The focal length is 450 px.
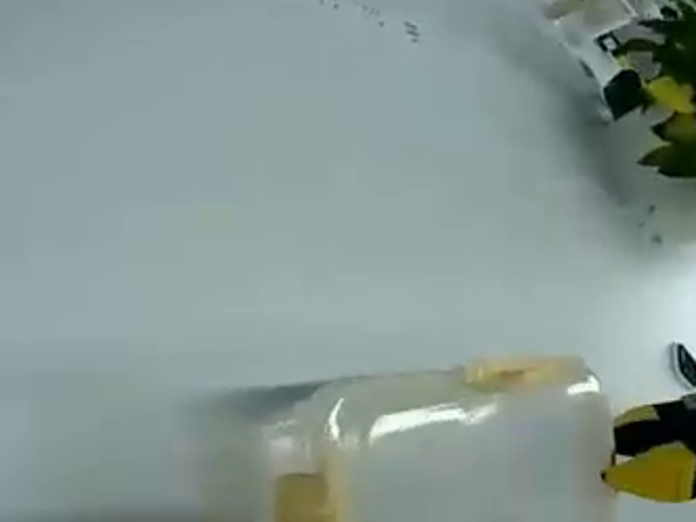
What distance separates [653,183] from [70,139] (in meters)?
0.61

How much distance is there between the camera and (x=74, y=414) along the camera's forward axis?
0.14 metres

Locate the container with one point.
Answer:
(432, 489)

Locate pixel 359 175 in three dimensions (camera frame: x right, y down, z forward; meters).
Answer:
(0.006, -0.051, 0.261)

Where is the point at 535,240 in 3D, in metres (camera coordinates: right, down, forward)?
(0.154, -0.022, 0.347)

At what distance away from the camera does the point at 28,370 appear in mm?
137

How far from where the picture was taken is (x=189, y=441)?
0.16 meters

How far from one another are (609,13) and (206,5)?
0.70m

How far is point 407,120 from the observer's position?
30.4 centimetres

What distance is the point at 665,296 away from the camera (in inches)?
20.90

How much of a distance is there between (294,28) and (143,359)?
0.23 m

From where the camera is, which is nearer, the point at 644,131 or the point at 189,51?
the point at 189,51

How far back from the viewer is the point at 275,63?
0.840 feet

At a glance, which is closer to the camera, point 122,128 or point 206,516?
point 206,516

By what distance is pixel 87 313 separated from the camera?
15.8 cm

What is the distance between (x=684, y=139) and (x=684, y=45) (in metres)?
0.12

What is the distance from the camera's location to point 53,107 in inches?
6.83

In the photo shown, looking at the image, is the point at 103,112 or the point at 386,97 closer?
the point at 103,112
